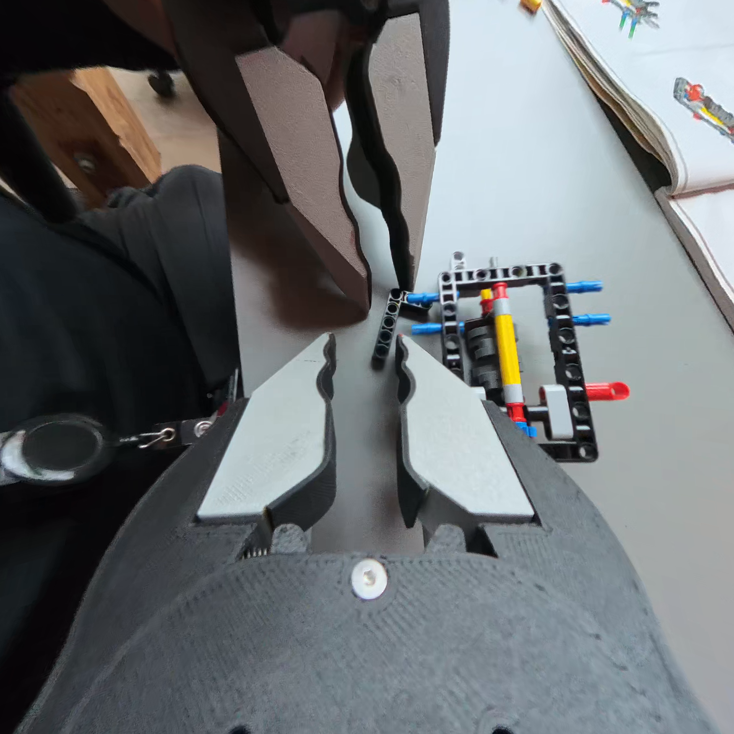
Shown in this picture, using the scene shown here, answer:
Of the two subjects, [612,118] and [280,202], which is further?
[612,118]

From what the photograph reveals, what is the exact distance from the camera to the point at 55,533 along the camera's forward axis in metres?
0.126

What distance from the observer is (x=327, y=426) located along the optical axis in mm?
86

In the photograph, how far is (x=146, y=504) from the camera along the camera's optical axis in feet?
0.211

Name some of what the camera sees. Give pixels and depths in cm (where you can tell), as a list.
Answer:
- black frame assembly (516,357)
- black L-shaped beam (388,326): 15.7 cm

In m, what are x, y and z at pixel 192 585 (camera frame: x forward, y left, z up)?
(0.052, 0.030, -0.037)

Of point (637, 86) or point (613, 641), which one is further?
point (637, 86)

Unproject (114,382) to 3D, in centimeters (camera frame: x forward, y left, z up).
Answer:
(15.4, 12.6, -0.8)

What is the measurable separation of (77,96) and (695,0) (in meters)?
0.996

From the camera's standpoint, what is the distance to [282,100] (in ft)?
0.333

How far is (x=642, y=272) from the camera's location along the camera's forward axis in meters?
0.189

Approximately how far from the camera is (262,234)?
0.558ft

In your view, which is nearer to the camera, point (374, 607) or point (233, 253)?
point (374, 607)

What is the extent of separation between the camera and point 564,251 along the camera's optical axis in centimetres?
18.7

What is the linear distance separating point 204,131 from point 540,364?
52.67 inches

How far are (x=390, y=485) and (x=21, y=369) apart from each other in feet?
0.532

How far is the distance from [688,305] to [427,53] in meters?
0.202

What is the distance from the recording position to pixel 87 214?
285mm
